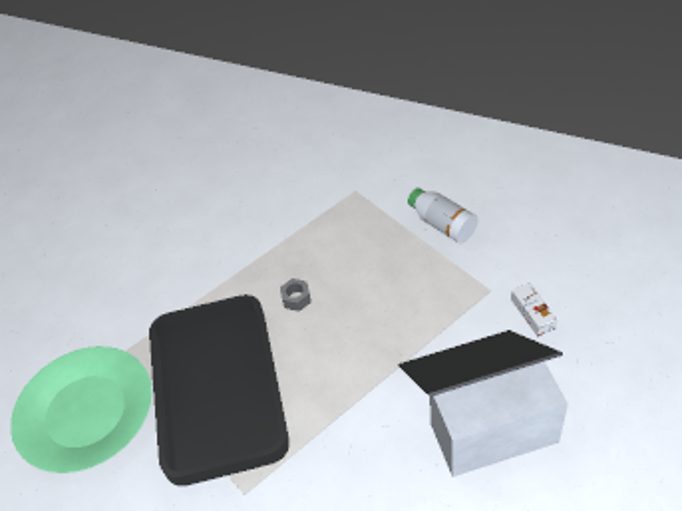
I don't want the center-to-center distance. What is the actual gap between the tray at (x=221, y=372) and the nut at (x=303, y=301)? 0.029 meters
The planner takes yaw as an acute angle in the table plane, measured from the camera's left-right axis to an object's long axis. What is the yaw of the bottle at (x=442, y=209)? 46°
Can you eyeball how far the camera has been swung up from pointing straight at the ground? 41°
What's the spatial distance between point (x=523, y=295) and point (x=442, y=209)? 0.174 meters
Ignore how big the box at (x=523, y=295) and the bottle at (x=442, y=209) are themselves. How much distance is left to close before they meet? 0.115 meters
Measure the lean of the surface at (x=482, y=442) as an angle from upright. 1°
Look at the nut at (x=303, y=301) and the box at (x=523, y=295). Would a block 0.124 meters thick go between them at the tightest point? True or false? true
